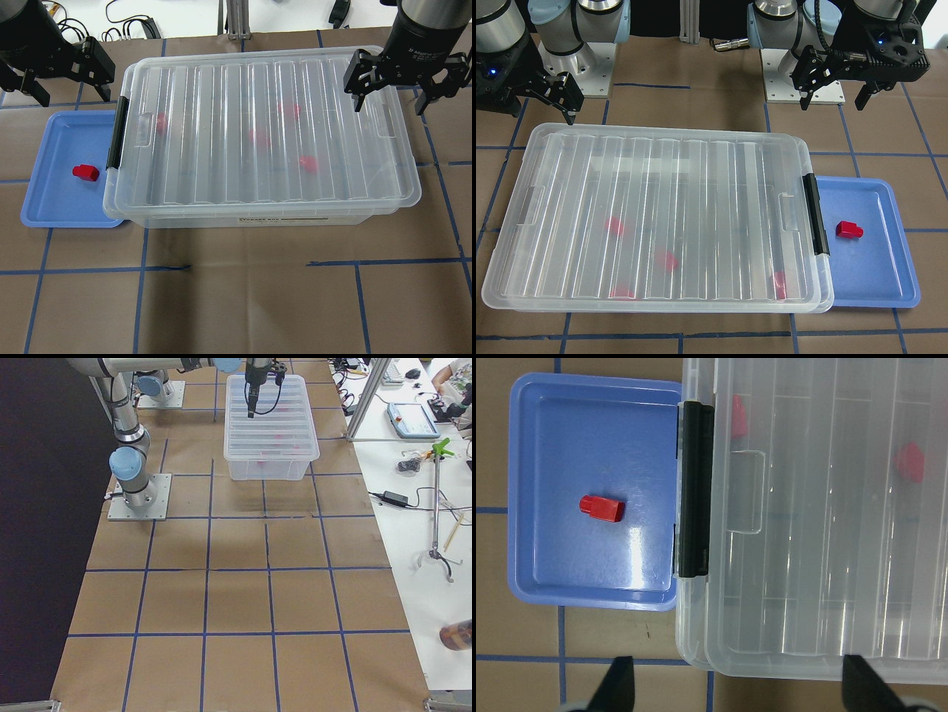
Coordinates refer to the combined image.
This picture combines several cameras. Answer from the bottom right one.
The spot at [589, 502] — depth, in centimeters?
49.4 cm
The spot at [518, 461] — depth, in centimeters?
49.6 cm
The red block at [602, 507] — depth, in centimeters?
49.4 cm
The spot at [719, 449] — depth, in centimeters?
34.6 cm
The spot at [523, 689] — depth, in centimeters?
54.7 cm
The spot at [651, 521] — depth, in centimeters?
52.4 cm
